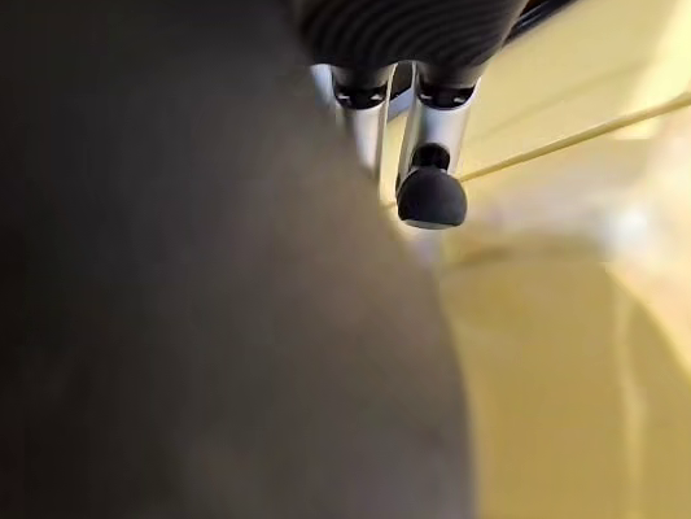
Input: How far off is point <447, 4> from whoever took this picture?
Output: Close to 6.7 cm.
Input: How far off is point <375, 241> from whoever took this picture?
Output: Close to 8.5 cm.
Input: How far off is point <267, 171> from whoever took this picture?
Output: Close to 6.1 cm.
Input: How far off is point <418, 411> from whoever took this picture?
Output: Close to 8.4 cm.
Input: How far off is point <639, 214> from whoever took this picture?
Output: Close to 14.8 cm.
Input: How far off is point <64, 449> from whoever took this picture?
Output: Close to 4.2 cm.
